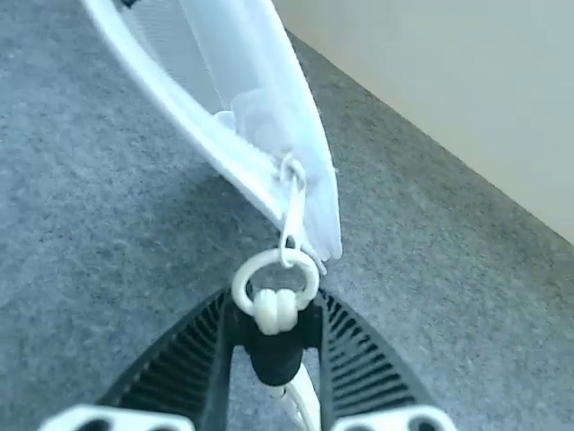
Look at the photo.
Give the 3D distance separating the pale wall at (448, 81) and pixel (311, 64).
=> They're about 165 mm apart.
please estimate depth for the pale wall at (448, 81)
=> Roughly 447 mm from the viewpoint.
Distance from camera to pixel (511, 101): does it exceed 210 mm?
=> Yes.
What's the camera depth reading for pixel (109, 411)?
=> Estimated at 71 mm.
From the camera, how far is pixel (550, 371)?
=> The depth is 300 mm.
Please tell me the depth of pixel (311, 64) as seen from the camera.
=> It's about 504 mm away.
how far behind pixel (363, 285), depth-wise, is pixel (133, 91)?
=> It's 55 mm farther away.
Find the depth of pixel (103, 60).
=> Maybe 359 mm.
